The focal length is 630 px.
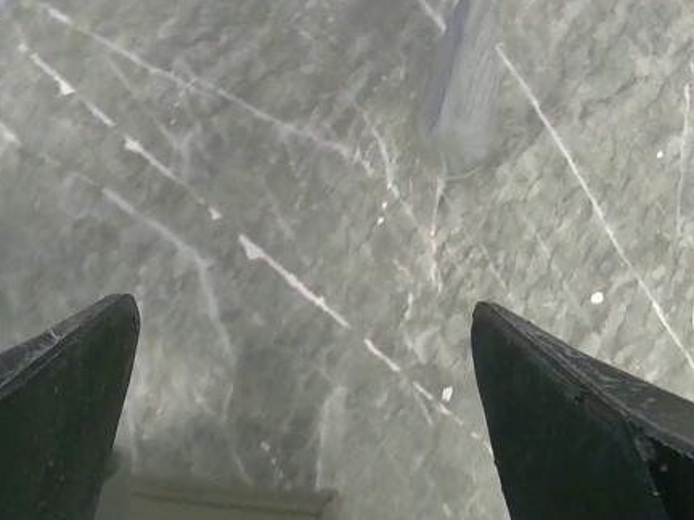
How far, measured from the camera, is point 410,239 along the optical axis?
42.4cm

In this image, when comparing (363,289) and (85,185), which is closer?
(363,289)

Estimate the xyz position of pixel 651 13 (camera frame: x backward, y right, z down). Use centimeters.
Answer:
(-40.4, 19.4, -15.8)

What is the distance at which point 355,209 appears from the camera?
0.43 meters

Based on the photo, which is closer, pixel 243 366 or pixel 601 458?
pixel 601 458

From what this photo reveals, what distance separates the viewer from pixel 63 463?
0.11 metres

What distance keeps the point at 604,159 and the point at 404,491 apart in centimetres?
25.1

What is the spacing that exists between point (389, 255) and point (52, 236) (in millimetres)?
254

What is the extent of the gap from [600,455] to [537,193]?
341mm

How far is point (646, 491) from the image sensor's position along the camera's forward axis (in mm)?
79

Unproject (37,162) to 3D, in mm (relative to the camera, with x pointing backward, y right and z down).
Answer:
(-465, -237, -74)

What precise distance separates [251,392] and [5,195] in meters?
0.24

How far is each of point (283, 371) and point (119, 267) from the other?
0.14 meters

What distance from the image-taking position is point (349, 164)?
43.1cm

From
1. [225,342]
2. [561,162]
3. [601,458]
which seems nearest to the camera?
[601,458]

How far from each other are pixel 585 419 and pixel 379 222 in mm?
335

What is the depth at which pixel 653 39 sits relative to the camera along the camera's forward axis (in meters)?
0.40

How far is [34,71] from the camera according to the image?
1.530 feet

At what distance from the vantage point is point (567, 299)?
1.341 feet

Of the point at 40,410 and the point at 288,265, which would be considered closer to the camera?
the point at 40,410

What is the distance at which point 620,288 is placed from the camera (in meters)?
0.40

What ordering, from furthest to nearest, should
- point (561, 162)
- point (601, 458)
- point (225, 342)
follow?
point (225, 342) > point (561, 162) > point (601, 458)

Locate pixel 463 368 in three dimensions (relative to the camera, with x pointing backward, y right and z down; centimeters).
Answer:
(-41.7, 7.5, 7.0)
